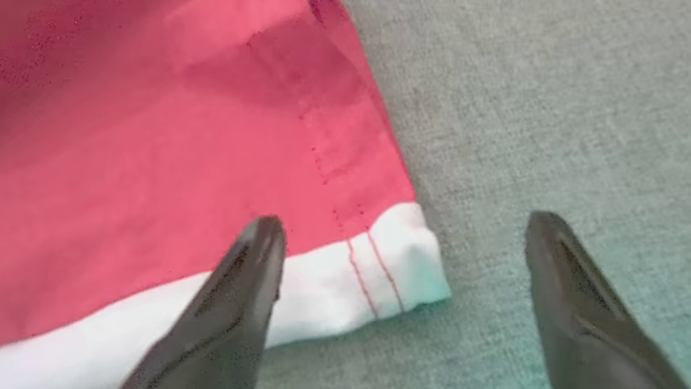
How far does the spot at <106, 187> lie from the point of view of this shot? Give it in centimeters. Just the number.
14.2
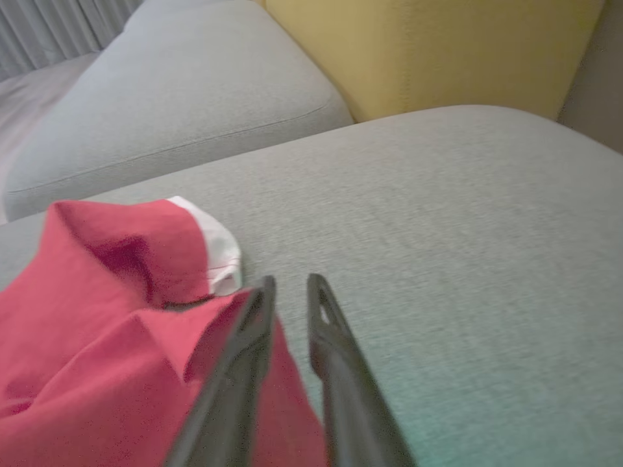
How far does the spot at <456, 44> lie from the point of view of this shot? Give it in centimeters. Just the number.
42.2
